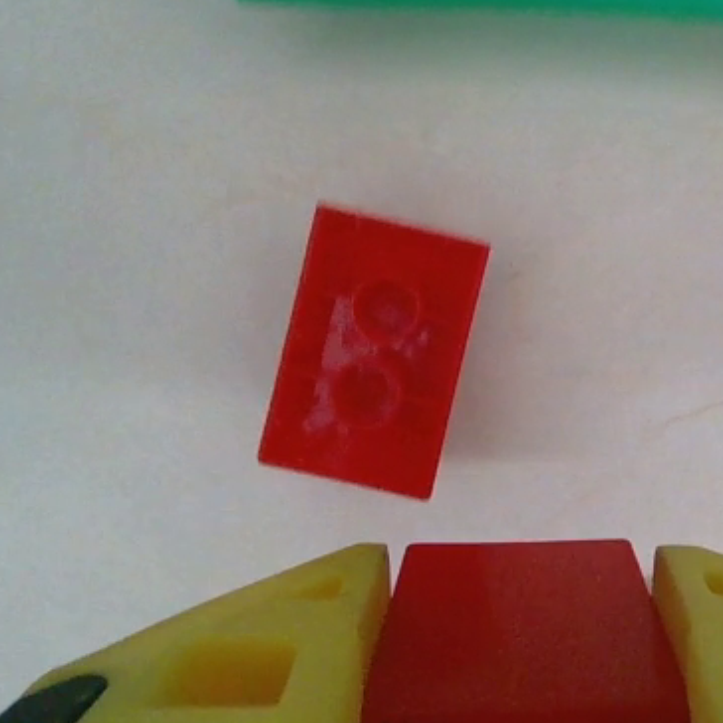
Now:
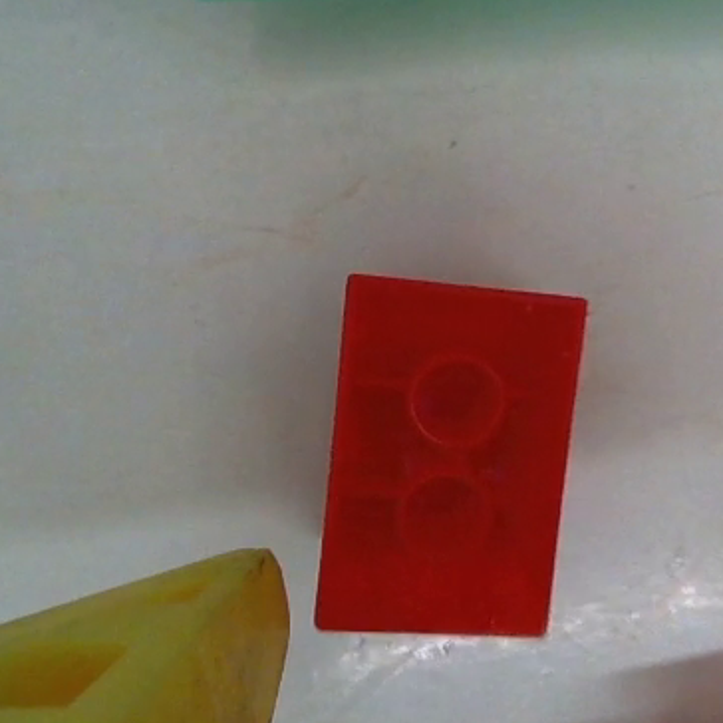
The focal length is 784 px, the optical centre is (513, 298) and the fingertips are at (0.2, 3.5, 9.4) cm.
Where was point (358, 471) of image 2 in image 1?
[304, 350]
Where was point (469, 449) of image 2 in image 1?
[389, 348]
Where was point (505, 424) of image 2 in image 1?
[418, 331]
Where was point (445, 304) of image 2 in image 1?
[381, 234]
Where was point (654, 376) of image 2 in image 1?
[566, 335]
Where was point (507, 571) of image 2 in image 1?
[405, 446]
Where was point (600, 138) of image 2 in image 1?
[540, 144]
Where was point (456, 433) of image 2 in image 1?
[381, 335]
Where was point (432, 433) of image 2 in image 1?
[363, 332]
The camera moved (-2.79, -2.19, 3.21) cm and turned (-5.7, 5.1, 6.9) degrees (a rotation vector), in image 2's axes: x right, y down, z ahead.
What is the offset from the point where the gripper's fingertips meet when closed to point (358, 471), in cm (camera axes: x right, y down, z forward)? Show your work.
Same point in image 1: (304, 350)
Lens distortion: small
Without the rotation = (304, 350) rotated by (5.7, -5.1, -6.9) degrees = (231, 302)
Disparity in y = 302 − 471 = -169 px
Pixels from centre = 302 − 298 = 4 px
Depth = (focal length × move down − pixels from centre × move ahead) / disparity = (784 × (-2.19) − 4 × 3.21) / (-169) = (-1716.96 − 12.84) / (-169) = -1729.8 / (-169) = 10.2 cm
Right of the camera = (x − centre x) × depth / focal length = (358 − 513) × 10.2 / 784 = -2.0 cm
Down from the camera = (y − centre y) × depth / focal length = (471 − 298) × 10.2 / 784 = 2.3 cm
From the fingertips = (right, down, depth) − fingertips = (-2.0, 2.3, 10.2) − (0.2, 3.5, 9.4) = (-2.2, -1.2, 0.8) cm
Would the fingertips close on that exact spot? maybe
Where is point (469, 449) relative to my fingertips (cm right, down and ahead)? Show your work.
Same point in image 1: (389, 348)
Lens distortion: small
Without the rotation = (389, 348) rotated by (5.7, -5.1, -6.9) degrees = (319, 289)
Disparity in y = 289 − 449 = -160 px
Pixels from centre = 289 − 298 = -9 px
Depth = (focal length × move down − pixels from centre × move ahead) / disparity = (784 × (-2.19) − (-9) × 3.21) / (-160) = (-1716.96 − (-28.89)) / (-160) = -1688.07 / (-160) = 10.6 cm
Right of the camera = (x − centre x) × depth / focal length = (469 − 513) × 10.6 / 784 = -0.6 cm
Down from the camera = (y − centre y) × depth / focal length = (449 − 298) × 10.6 / 784 = 2.0 cm
From the fingertips = (right, down, depth) − fingertips = (-0.6, 2.0, 10.6) − (0.2, 3.5, 9.4) = (-0.8, -1.5, 1.2) cm
Would the fingertips close on that exact spot? no
